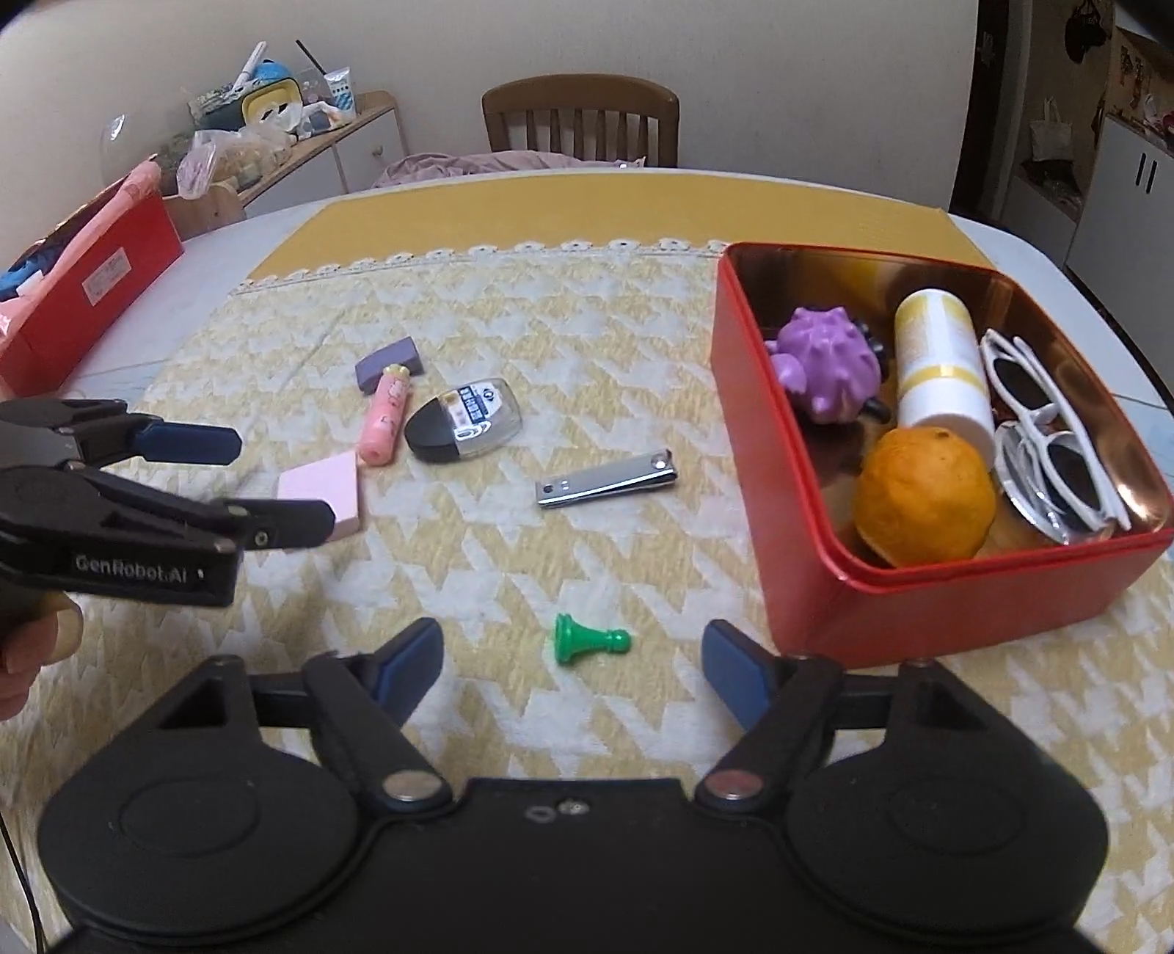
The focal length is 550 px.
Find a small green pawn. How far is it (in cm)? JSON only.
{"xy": [588, 641], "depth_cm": 17.8}
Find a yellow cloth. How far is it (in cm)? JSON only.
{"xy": [514, 309], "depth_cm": 31.9}
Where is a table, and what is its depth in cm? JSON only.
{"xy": [1005, 251], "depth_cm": 36.8}
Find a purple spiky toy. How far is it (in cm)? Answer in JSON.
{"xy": [826, 360], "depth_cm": 19.7}
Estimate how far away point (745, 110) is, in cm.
88.9
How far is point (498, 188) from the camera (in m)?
0.46
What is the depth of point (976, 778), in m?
0.05
